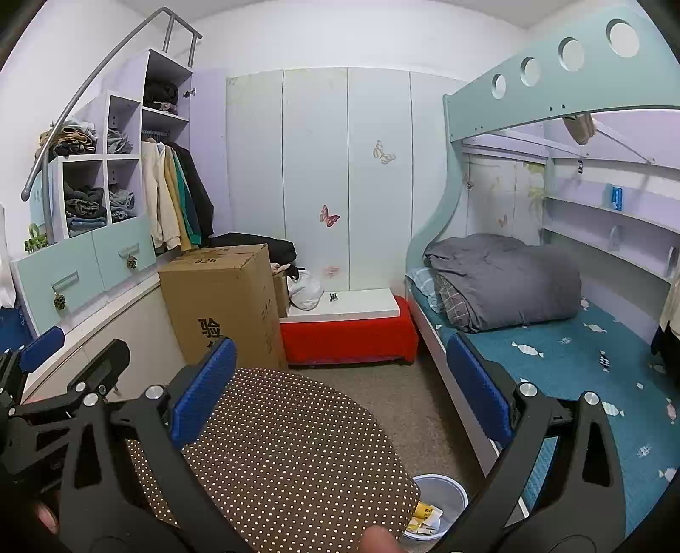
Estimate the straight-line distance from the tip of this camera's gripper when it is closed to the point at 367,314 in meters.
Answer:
1.369

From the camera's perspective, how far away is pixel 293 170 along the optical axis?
4.993 ft

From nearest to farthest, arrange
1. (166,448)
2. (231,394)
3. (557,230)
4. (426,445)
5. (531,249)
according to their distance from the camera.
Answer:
(166,448) → (231,394) → (426,445) → (531,249) → (557,230)

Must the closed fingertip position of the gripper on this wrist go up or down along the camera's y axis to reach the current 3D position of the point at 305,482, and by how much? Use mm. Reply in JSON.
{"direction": "down", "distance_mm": 297}

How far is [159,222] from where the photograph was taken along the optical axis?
1026 millimetres

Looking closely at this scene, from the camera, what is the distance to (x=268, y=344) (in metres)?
1.120

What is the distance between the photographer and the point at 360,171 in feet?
5.029

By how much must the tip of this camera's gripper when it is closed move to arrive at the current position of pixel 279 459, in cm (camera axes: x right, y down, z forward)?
(-10.3, 28.6, 20.3)

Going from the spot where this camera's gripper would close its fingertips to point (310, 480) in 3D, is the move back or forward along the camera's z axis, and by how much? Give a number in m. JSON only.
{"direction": "forward", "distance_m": 0.165}

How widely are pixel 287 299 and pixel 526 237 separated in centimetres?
179.3

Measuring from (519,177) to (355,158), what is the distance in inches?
47.87

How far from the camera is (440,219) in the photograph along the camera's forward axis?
5.253 feet

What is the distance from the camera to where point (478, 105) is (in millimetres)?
1001

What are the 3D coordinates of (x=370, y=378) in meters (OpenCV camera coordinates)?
(0.175, 0.695, 1.459)

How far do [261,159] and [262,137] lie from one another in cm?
14.4

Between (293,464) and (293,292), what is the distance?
1202 mm

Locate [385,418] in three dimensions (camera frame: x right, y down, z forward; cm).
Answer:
(22.7, 79.5, 115.4)

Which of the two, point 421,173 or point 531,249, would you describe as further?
point 421,173

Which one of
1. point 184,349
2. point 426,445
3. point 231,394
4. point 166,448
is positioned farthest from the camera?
point 184,349

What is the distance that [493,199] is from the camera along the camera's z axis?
157.1 centimetres

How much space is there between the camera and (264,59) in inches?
50.57

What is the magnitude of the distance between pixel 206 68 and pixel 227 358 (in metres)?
2.006

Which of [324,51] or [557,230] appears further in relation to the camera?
[557,230]

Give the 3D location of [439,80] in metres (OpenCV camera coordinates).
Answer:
(0.651, -1.204, 1.335)

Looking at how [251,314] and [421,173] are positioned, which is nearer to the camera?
[251,314]

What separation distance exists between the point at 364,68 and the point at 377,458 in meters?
1.838

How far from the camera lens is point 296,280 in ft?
4.983
